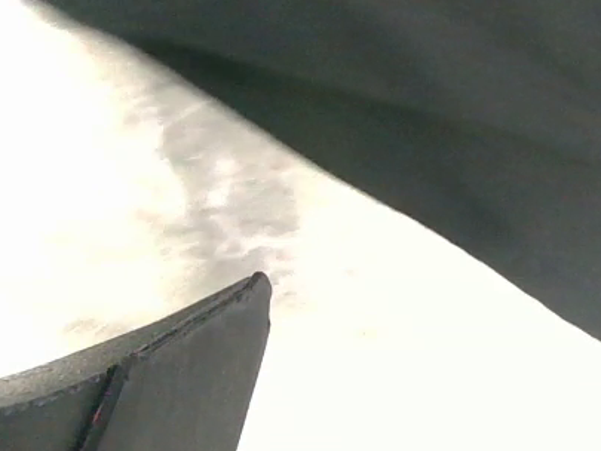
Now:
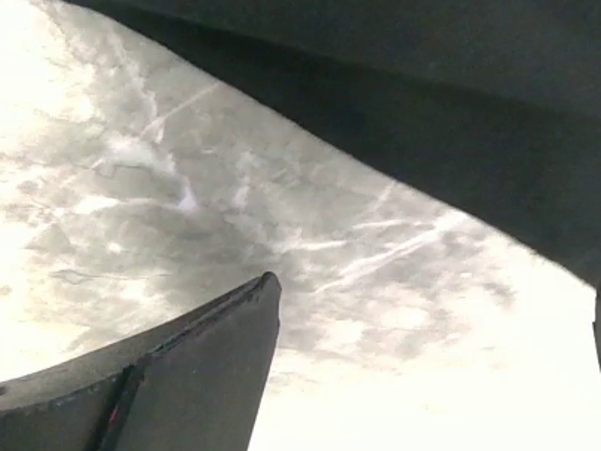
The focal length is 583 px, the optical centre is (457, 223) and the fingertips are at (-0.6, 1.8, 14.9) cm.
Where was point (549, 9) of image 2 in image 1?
[466, 45]
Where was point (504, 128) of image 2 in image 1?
[437, 144]
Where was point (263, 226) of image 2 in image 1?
[237, 224]
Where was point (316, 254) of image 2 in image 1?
[281, 250]
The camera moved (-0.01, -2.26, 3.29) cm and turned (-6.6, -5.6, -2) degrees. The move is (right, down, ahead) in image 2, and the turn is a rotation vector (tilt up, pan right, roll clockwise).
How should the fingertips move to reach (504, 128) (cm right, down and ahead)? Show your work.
Same point in image 1: (437, 144)
Lens distortion: small
Corrected for the turn = (437, 144) rotated by (6.6, 5.6, 2) degrees = (498, 74)
Parallax in y = 74 - 128 = -54 px
Pixels from centre = 74 - 223 = -149 px
Depth = (focal length · move down - pixels from centre · move ahead) / parallax = (583 · (-2.26) - (-149) · 3.29) / (-54) = (-1317.58 - (-490.21)) / (-54) = -827.37 / (-54) = 15.3 cm
Right of the camera = (x - centre x) · depth / focal length = (504 - 457) · 15.3 / 583 = 1.2 cm
Down from the camera = (y - centre y) · depth / focal length = (128 - 223) · 15.3 / 583 = -2.5 cm
Offset = (right, down, depth) - fingertips = (1.2, -2.5, 15.3) - (-0.6, 1.8, 14.9) = (1.8, -4.3, 0.4) cm
Would the fingertips close on that exact spot? no
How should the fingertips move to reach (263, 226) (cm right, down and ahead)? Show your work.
Same point in image 1: (237, 224)
Lens distortion: small
Corrected for the turn = (237, 224) rotated by (6.6, 5.6, 2) degrees = (300, 151)
Parallax in y = 151 - 226 = -75 px
Pixels from centre = 151 - 223 = -72 px
Depth = (focal length · move down - pixels from centre · move ahead) / parallax = (583 · (-2.26) - (-72) · 3.29) / (-75) = (-1317.58 - (-236.88)) / (-75) = -1080.7 / (-75) = 14.4 cm
Right of the camera = (x - centre x) · depth / focal length = (263 - 457) · 14.4 / 583 = -4.8 cm
Down from the camera = (y - centre y) · depth / focal length = (226 - 223) · 14.4 / 583 = 0.1 cm
Offset = (right, down, depth) - fingertips = (-4.8, 0.1, 14.4) - (-0.6, 1.8, 14.9) = (-4.2, -1.7, -0.5) cm
Would the fingertips close on that exact spot? maybe
